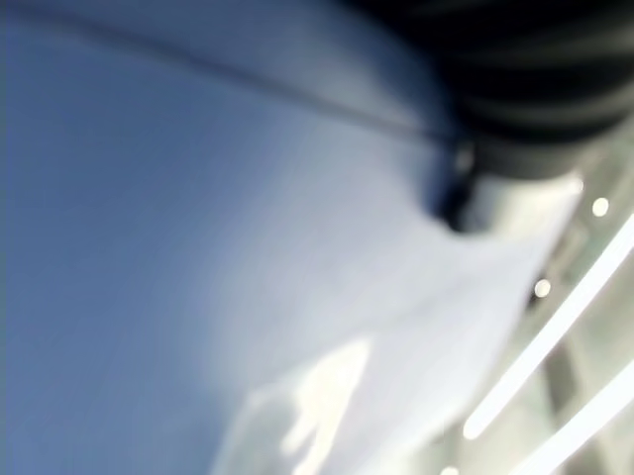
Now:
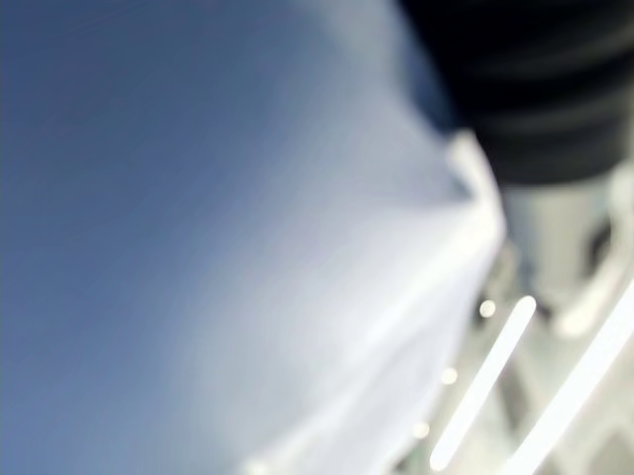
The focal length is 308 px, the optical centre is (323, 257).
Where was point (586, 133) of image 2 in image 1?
moved
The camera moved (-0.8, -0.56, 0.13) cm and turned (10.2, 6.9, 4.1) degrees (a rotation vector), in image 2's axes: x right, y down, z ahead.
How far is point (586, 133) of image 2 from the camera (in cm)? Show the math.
Same point in image 1: it moved, so can't triangulate
Estimated depth ≈ 6.5 cm
